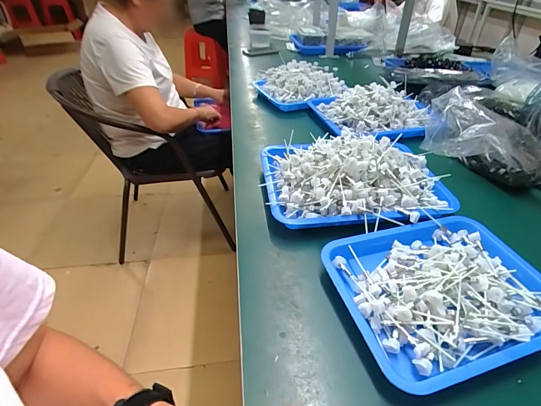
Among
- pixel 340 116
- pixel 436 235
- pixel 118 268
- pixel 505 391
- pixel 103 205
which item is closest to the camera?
pixel 505 391

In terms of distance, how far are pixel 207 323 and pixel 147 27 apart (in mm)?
1087

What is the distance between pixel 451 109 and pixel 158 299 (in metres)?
1.281

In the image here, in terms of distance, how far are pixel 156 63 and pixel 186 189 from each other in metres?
0.853

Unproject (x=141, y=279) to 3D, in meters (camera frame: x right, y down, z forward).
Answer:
(-0.558, 0.334, 1.499)

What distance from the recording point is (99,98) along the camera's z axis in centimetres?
117.8

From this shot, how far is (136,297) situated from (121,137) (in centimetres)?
66.5

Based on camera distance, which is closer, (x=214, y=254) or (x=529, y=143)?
(x=529, y=143)

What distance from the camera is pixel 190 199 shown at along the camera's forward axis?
1.972m

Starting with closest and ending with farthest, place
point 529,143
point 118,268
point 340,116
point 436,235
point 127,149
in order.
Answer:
point 436,235
point 529,143
point 340,116
point 127,149
point 118,268

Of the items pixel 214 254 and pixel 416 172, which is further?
pixel 214 254

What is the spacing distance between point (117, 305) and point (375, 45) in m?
1.686

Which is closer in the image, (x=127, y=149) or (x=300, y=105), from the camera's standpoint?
(x=300, y=105)

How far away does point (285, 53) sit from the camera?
1.602 m

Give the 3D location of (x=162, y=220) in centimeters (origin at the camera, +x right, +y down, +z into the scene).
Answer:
(-55.2, 8.8, 176.8)

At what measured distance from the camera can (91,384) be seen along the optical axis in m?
0.306

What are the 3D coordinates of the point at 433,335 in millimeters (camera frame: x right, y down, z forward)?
(190, 153, 370)

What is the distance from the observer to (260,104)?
1034 mm

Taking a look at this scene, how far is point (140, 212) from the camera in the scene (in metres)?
1.952

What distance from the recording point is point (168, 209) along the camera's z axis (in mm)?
1839

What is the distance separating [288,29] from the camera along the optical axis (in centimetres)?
185.1

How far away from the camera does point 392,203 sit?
548 millimetres

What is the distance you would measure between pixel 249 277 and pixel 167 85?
3.333 ft
